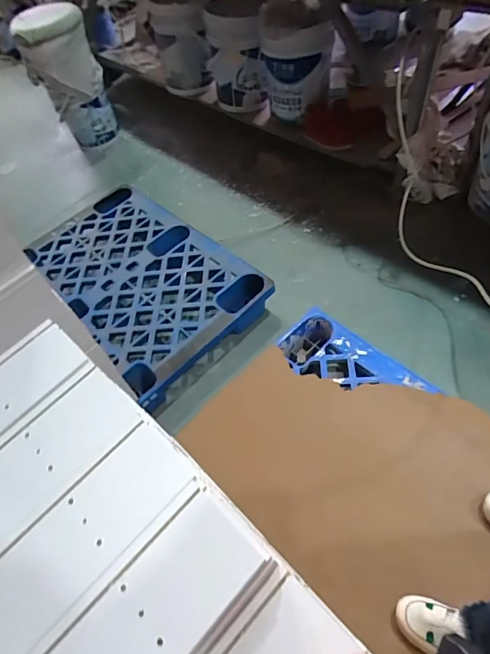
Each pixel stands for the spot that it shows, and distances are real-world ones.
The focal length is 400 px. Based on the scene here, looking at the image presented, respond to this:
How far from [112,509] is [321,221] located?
1502mm

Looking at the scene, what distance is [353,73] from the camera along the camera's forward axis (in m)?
1.707

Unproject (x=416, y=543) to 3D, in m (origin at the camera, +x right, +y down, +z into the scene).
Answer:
(0.400, 0.505, 0.940)

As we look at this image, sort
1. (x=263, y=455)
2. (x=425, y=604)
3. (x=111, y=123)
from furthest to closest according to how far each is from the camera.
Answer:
(x=111, y=123) > (x=263, y=455) > (x=425, y=604)

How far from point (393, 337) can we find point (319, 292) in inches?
12.66

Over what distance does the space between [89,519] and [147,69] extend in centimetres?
240.7

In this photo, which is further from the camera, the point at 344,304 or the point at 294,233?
the point at 294,233

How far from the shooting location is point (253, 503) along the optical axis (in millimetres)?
995

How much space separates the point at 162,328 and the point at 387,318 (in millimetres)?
813

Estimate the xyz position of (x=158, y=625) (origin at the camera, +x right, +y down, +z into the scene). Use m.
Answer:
(-0.087, 0.301, 0.406)

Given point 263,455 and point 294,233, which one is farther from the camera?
point 294,233

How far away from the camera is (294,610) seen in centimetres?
44.3

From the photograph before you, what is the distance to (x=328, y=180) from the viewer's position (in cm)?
184.5

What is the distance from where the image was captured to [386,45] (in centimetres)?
206.6

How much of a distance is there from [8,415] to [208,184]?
5.226 ft

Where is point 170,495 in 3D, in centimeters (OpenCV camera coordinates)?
(-8.8, 20.0, 47.7)

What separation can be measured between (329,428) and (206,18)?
159.9 cm

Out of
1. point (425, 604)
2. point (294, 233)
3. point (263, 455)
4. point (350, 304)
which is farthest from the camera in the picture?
point (294, 233)

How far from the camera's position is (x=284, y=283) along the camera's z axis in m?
1.583

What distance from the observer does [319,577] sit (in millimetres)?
906

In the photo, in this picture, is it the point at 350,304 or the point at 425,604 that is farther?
the point at 350,304

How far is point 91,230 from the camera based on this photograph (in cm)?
165.5

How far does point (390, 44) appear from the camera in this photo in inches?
81.10
